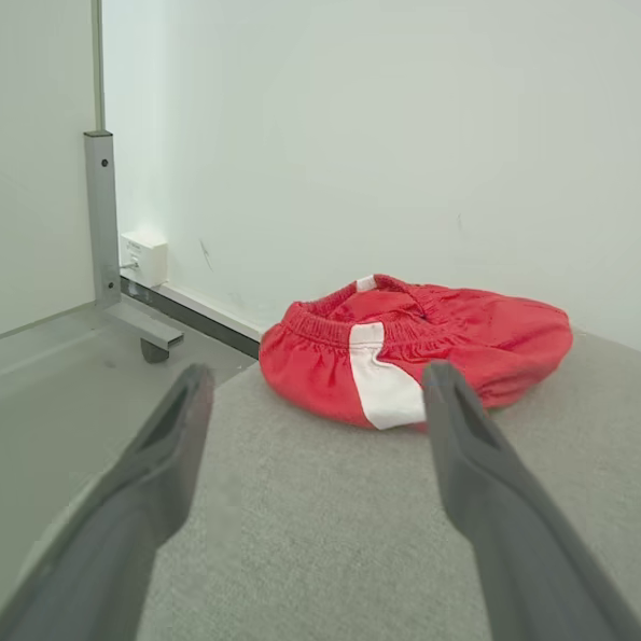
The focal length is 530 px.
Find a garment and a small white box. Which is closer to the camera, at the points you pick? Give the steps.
Garment: at (356, 340), depth ≈ 35.6 cm
Small white box: at (140, 244), depth ≈ 102.5 cm
Compare the depths: 35.6 < 102.5
Answer: garment
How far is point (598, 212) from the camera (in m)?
0.625
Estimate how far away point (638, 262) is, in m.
0.620
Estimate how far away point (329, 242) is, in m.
0.837
